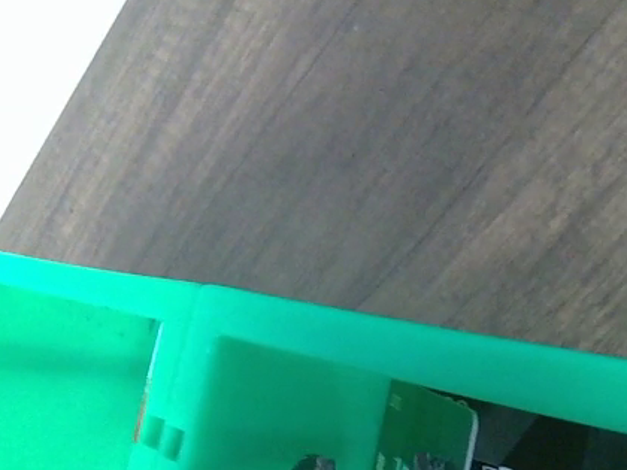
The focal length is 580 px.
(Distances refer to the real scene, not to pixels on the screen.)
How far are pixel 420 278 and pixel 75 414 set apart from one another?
0.473ft

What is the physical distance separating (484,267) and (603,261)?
1.39 inches

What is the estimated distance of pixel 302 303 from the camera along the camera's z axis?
11.5cm

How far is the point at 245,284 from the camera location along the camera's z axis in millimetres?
240

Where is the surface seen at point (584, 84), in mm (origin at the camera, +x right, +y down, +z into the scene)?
(83, -46, 174)

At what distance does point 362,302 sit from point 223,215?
86 millimetres

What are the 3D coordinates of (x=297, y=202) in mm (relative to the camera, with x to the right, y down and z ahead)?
(-6, -13, 234)

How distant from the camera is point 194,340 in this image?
12.9cm

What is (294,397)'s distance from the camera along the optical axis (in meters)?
0.138

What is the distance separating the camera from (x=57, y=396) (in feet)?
0.732

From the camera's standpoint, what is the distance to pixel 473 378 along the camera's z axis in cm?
9.0

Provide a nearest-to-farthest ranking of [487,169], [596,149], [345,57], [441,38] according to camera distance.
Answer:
1. [596,149]
2. [487,169]
3. [441,38]
4. [345,57]

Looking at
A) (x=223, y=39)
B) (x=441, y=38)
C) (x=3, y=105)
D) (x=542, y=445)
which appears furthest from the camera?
(x=3, y=105)

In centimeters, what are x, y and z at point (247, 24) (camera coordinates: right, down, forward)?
(-3.0, -9.8, 28.5)

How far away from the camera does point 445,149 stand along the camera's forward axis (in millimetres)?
199

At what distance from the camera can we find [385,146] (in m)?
0.215

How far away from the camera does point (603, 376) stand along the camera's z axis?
0.259ft

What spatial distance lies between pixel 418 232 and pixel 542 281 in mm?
46

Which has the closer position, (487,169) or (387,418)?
(387,418)

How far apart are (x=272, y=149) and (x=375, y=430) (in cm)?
13.4

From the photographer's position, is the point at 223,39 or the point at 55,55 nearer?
the point at 223,39

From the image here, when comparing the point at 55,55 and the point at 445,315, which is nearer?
the point at 445,315

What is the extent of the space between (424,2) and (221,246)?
12.7 centimetres
